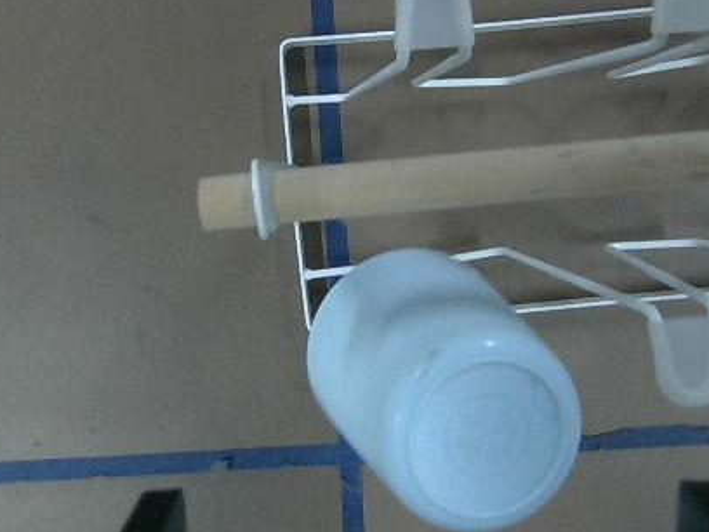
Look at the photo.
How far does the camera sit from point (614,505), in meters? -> 0.385
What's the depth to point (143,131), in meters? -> 0.367
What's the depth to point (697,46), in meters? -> 0.357
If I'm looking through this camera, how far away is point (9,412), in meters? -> 0.381
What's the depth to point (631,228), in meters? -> 0.371
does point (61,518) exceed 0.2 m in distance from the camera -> yes
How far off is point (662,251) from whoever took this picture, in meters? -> 0.372
